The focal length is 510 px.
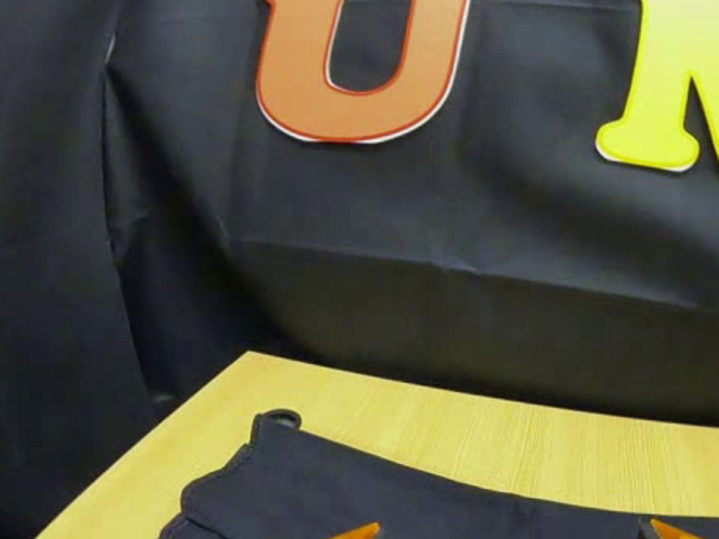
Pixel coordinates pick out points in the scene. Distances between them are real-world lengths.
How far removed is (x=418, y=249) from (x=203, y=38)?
485 mm

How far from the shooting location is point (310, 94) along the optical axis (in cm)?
60.9

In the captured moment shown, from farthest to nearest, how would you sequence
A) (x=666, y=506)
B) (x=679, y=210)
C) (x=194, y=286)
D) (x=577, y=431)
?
(x=194, y=286) → (x=577, y=431) → (x=679, y=210) → (x=666, y=506)

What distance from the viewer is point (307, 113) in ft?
2.02

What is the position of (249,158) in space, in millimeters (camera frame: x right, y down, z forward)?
(-158, -171, 665)

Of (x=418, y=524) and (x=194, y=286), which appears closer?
(x=418, y=524)

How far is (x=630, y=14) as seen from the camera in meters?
0.42

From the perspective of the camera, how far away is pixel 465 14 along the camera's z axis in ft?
1.67

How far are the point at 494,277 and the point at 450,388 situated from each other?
0.614 feet

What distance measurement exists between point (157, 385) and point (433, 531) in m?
0.64

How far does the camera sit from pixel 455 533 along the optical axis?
0.36m

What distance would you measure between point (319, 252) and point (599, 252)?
34.0 cm

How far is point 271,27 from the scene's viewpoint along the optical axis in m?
0.62

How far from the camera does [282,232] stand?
0.66m

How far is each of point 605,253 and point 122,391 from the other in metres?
0.79

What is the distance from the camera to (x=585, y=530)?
1.135 feet

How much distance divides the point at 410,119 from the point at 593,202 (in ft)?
0.77

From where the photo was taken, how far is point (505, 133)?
20.39 inches

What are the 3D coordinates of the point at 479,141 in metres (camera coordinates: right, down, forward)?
(0.124, -0.165, 0.533)

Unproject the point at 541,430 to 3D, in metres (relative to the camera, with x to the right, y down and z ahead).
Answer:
(0.206, 0.214, 0.525)

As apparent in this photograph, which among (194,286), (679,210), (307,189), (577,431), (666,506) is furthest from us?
(194,286)

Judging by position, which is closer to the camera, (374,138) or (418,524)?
(418,524)
